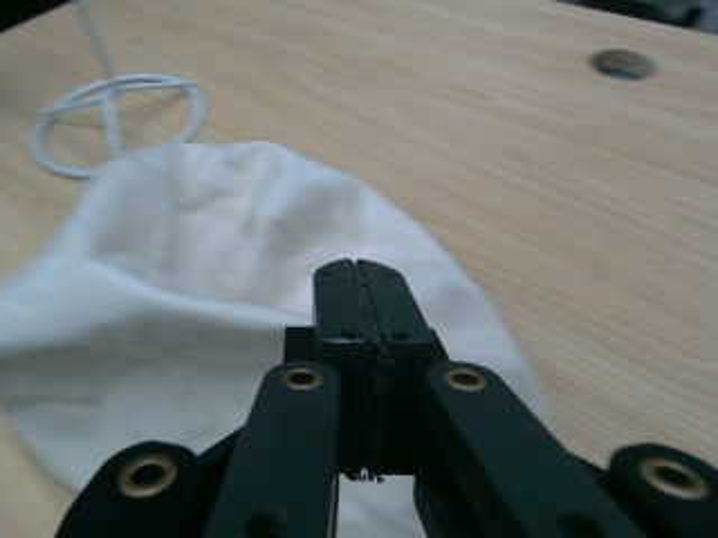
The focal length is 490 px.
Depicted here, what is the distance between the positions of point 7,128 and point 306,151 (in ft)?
0.837

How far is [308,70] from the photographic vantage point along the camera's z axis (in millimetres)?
425

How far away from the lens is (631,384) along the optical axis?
24.2 cm

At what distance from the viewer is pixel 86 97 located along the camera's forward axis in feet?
1.317

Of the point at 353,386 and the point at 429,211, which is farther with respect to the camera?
the point at 429,211

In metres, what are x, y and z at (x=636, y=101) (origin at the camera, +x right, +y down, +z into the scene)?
(0.209, -0.127, 0.389)

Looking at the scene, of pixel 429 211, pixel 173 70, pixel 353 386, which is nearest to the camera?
pixel 353 386

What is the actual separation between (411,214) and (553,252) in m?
0.085

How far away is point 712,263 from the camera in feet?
0.948

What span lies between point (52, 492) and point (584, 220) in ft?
1.050

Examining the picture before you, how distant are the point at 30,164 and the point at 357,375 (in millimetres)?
378

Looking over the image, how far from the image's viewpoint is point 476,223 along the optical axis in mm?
308

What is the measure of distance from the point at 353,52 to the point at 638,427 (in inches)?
14.40

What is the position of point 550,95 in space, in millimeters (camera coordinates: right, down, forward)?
(149, -137, 397)

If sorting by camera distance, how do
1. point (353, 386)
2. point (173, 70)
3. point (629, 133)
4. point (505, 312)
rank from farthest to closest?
point (173, 70), point (629, 133), point (505, 312), point (353, 386)

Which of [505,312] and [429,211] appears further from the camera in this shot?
[429,211]

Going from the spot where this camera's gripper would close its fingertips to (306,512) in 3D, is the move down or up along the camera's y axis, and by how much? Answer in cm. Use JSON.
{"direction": "down", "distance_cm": 1.8}

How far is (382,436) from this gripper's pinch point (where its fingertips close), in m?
0.039

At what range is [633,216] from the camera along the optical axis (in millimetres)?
312

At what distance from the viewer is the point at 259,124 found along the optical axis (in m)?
0.375

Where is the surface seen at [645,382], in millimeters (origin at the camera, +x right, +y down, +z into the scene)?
(134, 54, 243)

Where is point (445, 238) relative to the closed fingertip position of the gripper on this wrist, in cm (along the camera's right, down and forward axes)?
(5.3, -2.5, 18.8)

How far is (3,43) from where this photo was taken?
47.2 cm

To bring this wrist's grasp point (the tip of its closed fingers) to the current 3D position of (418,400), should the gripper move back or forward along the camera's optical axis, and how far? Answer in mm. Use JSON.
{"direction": "back", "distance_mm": 37}

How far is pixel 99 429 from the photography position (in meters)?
0.194

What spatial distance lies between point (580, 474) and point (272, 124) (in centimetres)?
35.9
